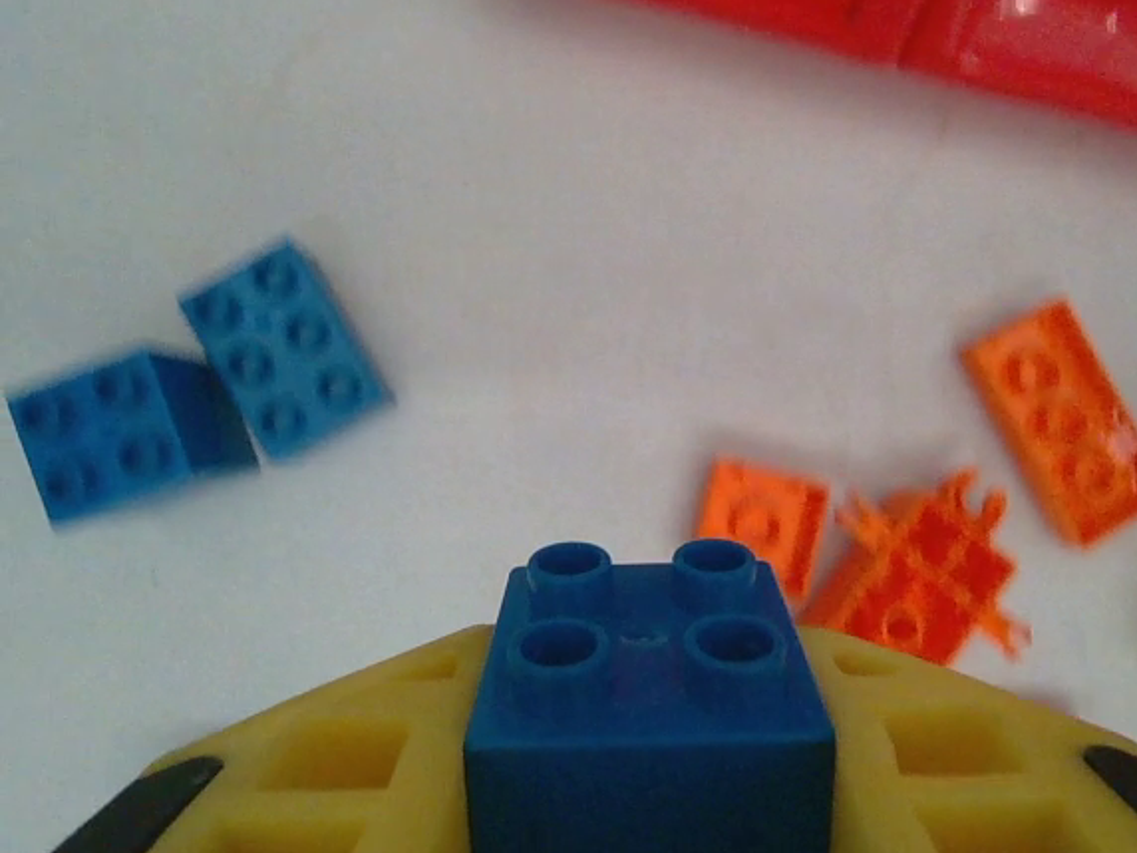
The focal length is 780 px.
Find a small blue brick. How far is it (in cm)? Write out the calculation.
Pixel: (271, 327)
Opposite edges: (238, 270), (333, 433)
Size in pixels = √((333 − 238)² + (433 − 270)²) = 189 px
True size ≈ 4.7 cm
Depth = focal length × true size / size in pixels = 780 × 4.7 / 189 = 19.4 cm
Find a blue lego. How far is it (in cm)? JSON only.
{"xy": [650, 720], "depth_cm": 6.4}
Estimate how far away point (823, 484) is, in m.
0.21
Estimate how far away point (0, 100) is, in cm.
21.1
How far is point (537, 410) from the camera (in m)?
0.22
